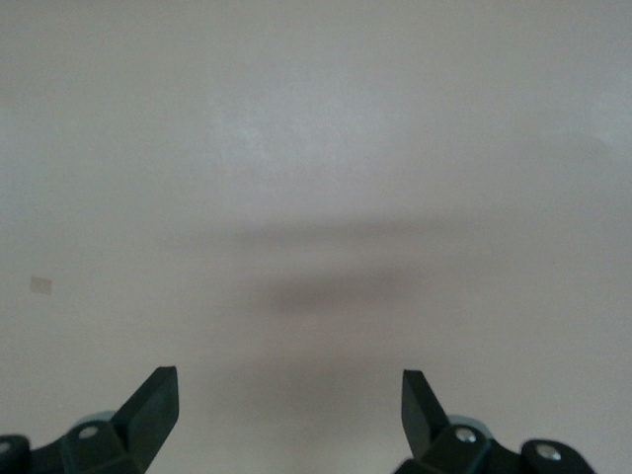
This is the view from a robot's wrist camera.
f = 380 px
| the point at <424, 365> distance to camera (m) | 0.594 |
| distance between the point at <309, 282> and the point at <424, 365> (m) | 0.224 |
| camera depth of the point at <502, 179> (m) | 0.551 |
